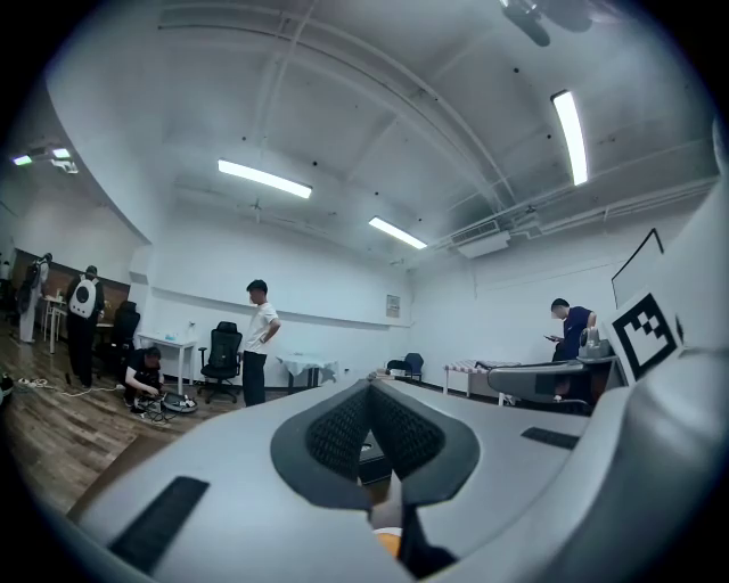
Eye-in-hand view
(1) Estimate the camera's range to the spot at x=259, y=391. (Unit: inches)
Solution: 65.6in
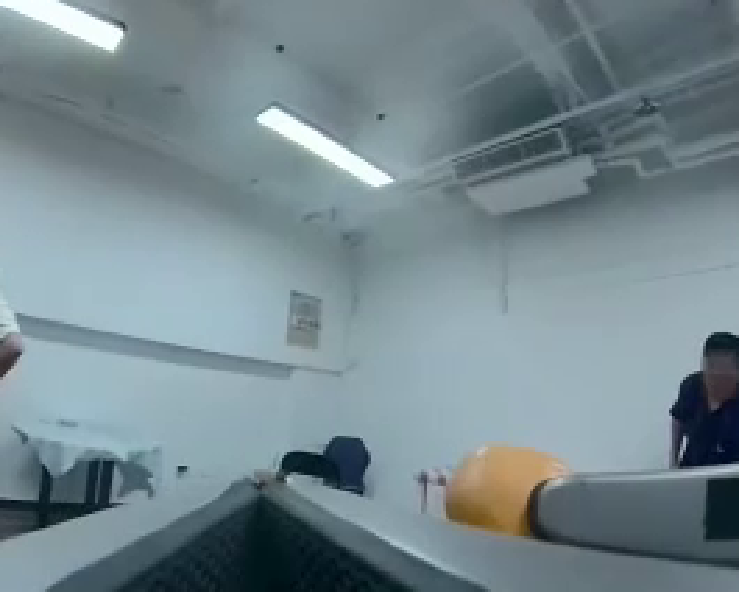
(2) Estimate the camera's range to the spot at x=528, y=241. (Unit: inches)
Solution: 160.3in
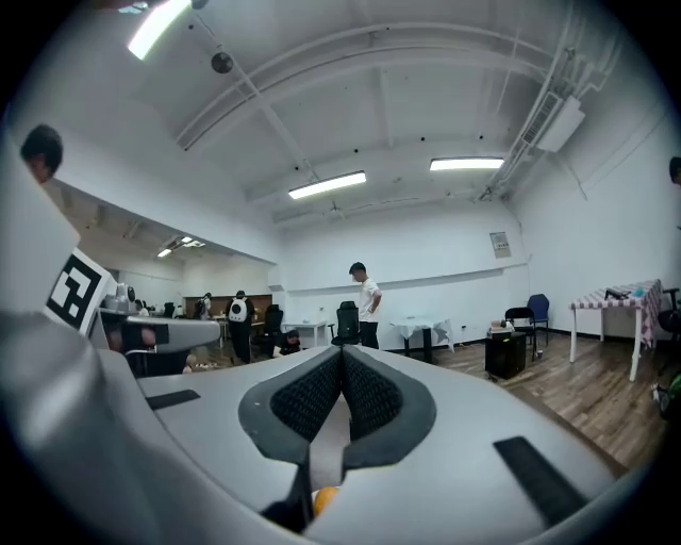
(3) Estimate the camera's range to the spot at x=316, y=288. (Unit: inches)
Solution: 152.3in
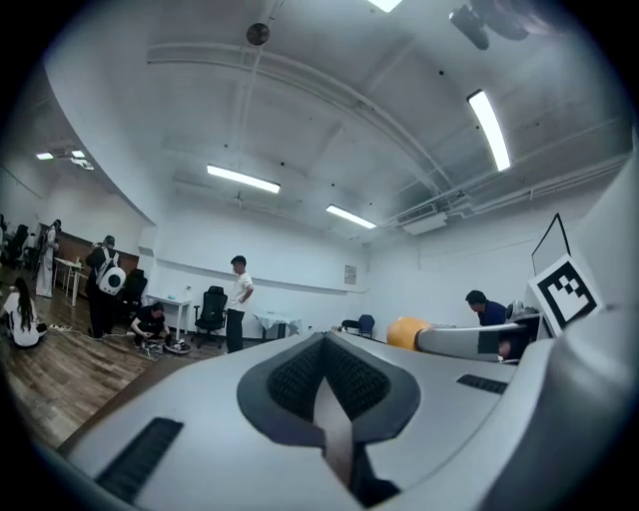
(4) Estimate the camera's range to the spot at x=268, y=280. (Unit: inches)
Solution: 143.9in
